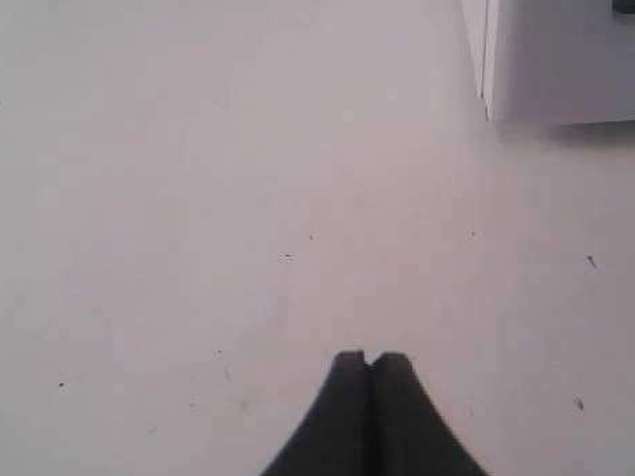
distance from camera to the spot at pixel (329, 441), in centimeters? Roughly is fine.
9 cm
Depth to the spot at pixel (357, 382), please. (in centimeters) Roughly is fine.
10 cm
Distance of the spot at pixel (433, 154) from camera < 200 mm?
no
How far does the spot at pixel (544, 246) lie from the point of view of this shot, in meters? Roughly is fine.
0.30 m
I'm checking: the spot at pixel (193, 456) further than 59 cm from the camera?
no
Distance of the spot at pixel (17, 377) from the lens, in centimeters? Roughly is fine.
28 cm
